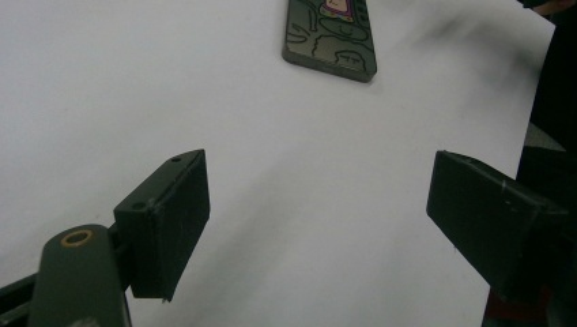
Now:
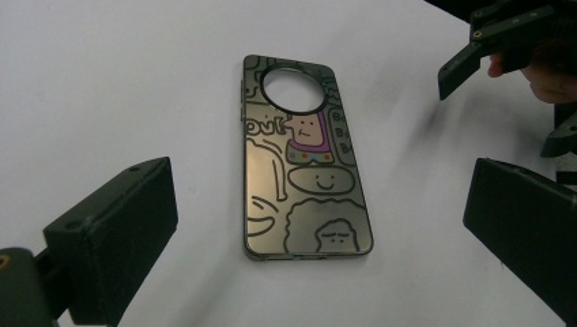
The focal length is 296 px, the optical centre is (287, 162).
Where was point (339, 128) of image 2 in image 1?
[360, 7]
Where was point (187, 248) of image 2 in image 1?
[242, 45]
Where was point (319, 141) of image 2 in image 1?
[344, 9]
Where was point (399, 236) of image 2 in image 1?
[397, 81]
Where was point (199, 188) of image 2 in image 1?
[253, 18]
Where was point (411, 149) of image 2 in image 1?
[416, 40]
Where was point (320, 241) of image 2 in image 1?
[338, 58]
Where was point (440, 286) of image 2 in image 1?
[424, 114]
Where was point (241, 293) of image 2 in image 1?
[278, 76]
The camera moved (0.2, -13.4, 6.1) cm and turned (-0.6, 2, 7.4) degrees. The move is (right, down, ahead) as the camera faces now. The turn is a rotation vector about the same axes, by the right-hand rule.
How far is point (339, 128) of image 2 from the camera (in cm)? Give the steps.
Same point in image 1: (360, 7)
Lens distortion: small
With the camera's turn undone = (360, 7) rotated by (0.6, -2, -7.4) degrees = (329, -3)
Parallax in y = -3 − 128 = -131 px
Pixels from centre = -3 − 162 = -165 px
Depth = (focal length × move down − pixels from centre × move ahead) ÷ parallax = (296 × (-13.4) − (-165) × 6.1) ÷ (-131) = (-3966.4 − (-1006.5)) ÷ (-131) = -2959.9 ÷ (-131) = 22.6 cm
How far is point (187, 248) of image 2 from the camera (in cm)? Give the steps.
Same point in image 1: (242, 45)
Lens distortion: small
With the camera's turn undone = (242, 45) rotated by (0.6, -2, -7.4) degrees = (216, 48)
Parallax in y = 48 − 248 = -200 px
Pixels from centre = 48 − 162 = -114 px
Depth = (focal length × move down − pixels from centre × move ahead) ÷ parallax = (296 × (-13.4) − (-114) × 6.1) ÷ (-200) = (-3966.4 − (-695.4)) ÷ (-200) = -3271 ÷ (-200) = 16.4 cm
